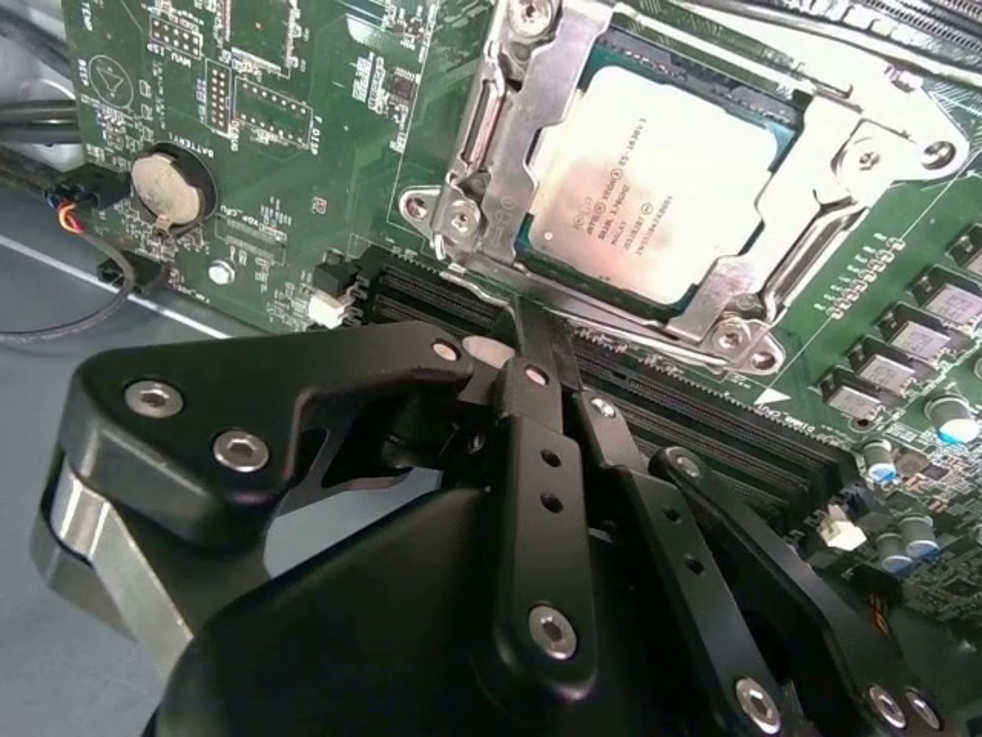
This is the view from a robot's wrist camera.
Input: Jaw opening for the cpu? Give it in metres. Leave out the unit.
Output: 0.046
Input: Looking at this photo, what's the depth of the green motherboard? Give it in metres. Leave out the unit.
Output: 0.145
